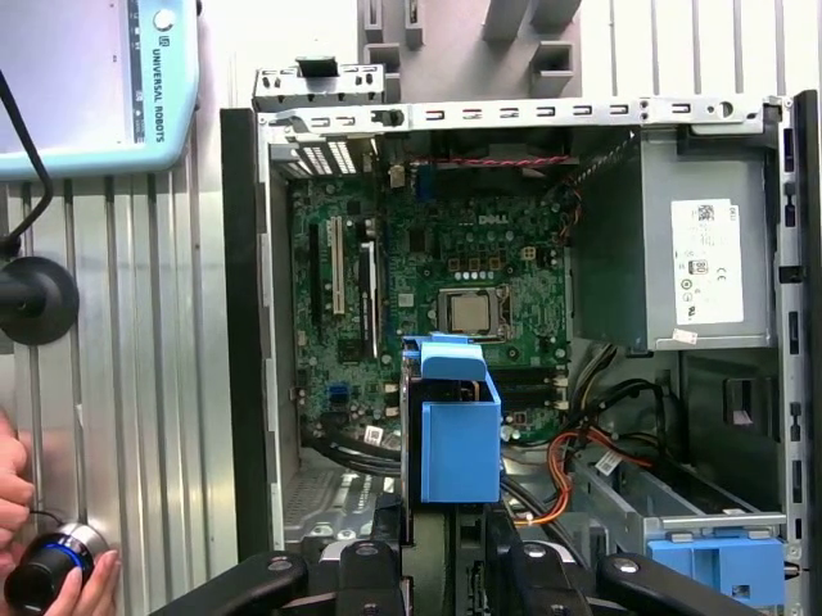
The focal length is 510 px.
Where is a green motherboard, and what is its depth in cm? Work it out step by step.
Position in the image: (394, 263)
Opposite edges: (295, 301), (565, 315)
Span in pixels = sqrt((565 - 295)^2 + (315 - 301)^2) = 270 px
Real span ≈ 24.4 cm
Distance from the camera = focal length * real span / span in pixels = 510 * 24.4 / 270 = 46.1 cm
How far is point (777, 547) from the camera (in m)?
0.307
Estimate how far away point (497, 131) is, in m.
0.305
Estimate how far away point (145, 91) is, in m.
0.431
